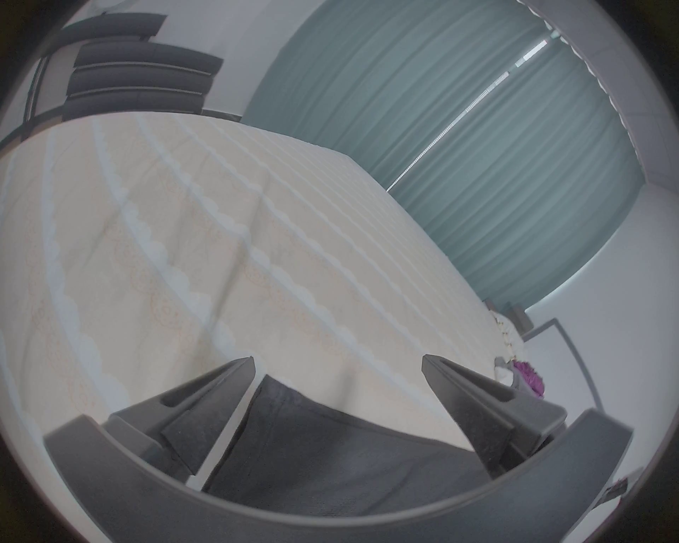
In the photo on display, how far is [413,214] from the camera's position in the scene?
51.27 inches

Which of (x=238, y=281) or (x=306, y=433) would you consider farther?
(x=238, y=281)

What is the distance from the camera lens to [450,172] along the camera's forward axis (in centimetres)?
108.3

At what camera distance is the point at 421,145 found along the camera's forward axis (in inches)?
42.21

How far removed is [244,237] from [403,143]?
1.41m

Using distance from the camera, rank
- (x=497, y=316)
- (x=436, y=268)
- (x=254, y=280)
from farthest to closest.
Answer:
(x=497, y=316) → (x=436, y=268) → (x=254, y=280)

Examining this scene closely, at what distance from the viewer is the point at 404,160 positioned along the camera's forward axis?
3.817ft

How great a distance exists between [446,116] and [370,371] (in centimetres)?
156.4

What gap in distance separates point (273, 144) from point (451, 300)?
0.65 meters

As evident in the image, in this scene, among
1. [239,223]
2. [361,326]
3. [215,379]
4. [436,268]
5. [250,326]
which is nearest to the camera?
[215,379]

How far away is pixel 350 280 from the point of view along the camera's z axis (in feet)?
0.76

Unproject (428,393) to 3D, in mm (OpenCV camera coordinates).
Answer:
(113, 154, 191)

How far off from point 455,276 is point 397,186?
0.79 meters

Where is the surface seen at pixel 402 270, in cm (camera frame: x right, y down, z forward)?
(13.1, -0.2, 37.0)

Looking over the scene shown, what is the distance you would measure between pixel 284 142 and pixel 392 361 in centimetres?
57.2

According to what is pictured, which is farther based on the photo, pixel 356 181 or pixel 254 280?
pixel 356 181

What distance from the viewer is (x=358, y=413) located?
0.416 ft

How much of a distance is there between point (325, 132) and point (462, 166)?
3.538 ft

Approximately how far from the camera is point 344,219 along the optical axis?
0.34 meters

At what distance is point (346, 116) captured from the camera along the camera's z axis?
3.778 ft

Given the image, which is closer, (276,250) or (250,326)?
(250,326)

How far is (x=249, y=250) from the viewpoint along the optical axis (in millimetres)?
161

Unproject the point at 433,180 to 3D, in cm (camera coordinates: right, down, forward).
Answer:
(67.9, -66.2, 114.9)
